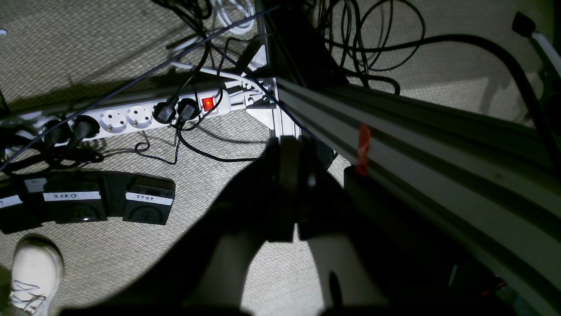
Taking depth into account, what's the distance between the point at (440,29) and the white power strip near (132,116)? Approximately 80.1 centimetres
How far from the camera would you say the white power strip near (132,116) is? Approximately 43.0 centimetres
Can you tell how far the point at (127,226) is from the camera? Approximately 61.1 centimetres
Give the depth of the point at (509,274) relative to the camera. Approximately 11.6 centimetres
Where along the depth axis is the point at (160,13), counting from the camera? Approximately 45.3 centimetres
camera to the point at (257,119) distance pls Approximately 55.8 centimetres
Can you tell how far the point at (93,295) is from the camera? Approximately 67.0 centimetres
Tell me the distance from the viewpoint to the point at (128,267). Approximately 66.2 centimetres
